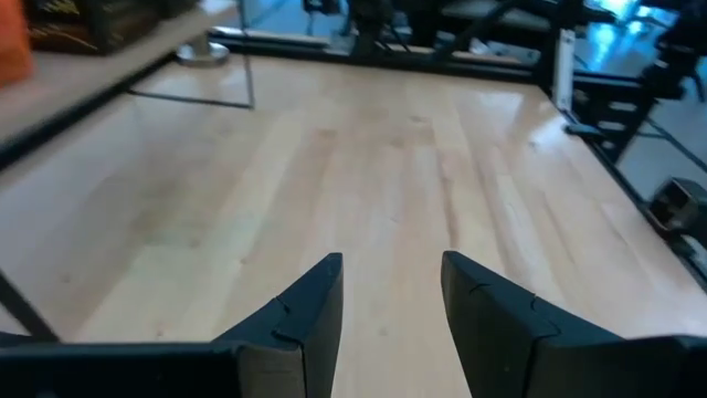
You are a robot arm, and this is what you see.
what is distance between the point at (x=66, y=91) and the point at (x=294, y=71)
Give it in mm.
491 mm.
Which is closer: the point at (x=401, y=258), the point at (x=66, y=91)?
The point at (x=66, y=91).
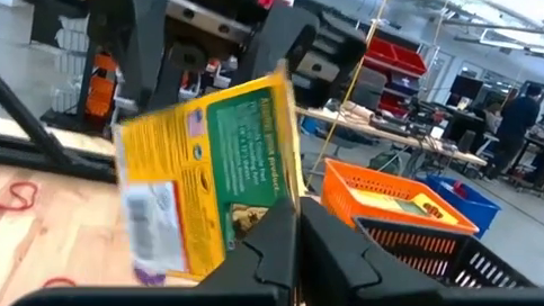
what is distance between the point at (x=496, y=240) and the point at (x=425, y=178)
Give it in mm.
820 mm.
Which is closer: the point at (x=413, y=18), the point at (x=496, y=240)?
The point at (x=496, y=240).
